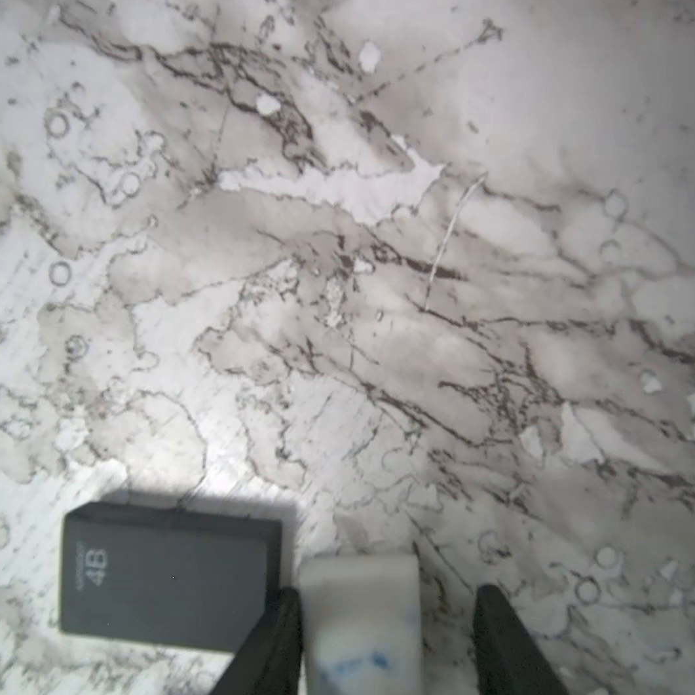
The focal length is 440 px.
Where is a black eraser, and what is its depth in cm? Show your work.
Pixel: (167, 575)
Opposite edges: (61, 567), (278, 587)
Apparent size = √((278 - 61)² + (587 - 567)²) = 218 px
Physical size ≈ 4.5 cm
Depth = focal length · physical size / apparent size = 440 · 4.5 / 218 = 9.1 cm
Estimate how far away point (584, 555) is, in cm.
9.4
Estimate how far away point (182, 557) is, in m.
0.091
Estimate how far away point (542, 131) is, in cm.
9.1
